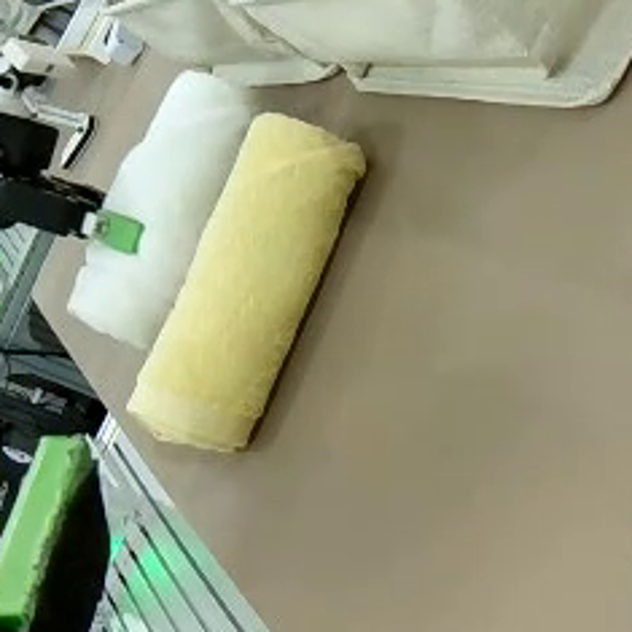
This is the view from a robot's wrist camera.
| the yellow towel at x=267, y=240 width | 7.2 cm |
| the yellow towel at x=267, y=240 major axis length | 20.5 cm |
| camera-to-yellow towel at x=267, y=240 distance | 57.9 cm |
